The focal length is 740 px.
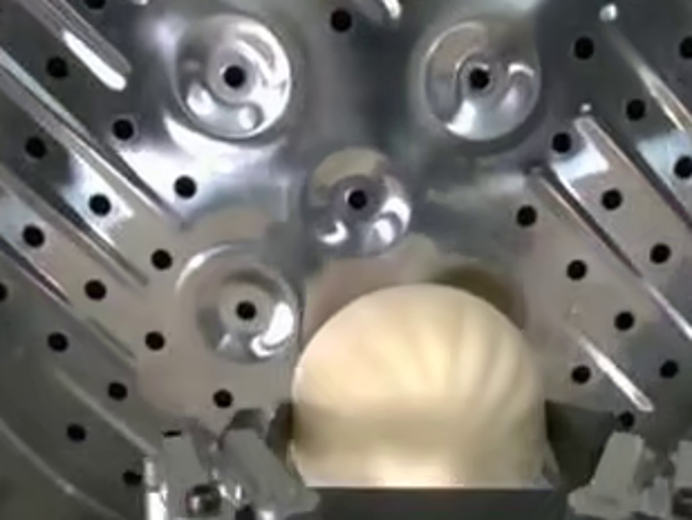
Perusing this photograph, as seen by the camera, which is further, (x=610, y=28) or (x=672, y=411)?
(x=672, y=411)

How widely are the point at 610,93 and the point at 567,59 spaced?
17mm

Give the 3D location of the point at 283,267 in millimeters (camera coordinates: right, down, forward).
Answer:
(-20, 2, 236)

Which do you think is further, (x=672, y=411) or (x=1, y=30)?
(x=672, y=411)

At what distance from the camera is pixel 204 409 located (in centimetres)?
25.3

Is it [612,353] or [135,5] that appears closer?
[135,5]

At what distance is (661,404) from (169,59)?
7.65 inches

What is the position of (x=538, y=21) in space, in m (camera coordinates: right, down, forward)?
(0.056, -0.069, 0.208)

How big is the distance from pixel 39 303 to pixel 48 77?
7.3 cm

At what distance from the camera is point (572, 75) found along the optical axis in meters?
0.21

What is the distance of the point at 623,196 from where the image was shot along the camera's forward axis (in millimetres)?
224

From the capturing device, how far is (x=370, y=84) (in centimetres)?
21.7

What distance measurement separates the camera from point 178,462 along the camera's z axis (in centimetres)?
16.5

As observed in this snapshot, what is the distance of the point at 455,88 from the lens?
215 mm

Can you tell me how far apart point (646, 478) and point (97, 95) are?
0.18m

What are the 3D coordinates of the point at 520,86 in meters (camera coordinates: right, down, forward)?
(0.052, -0.052, 0.214)

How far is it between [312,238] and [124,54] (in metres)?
0.08

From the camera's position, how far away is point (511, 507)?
0.16 metres

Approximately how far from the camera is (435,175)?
0.736 ft

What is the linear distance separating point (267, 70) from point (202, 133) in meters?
0.03

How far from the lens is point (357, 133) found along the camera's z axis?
22.1 cm
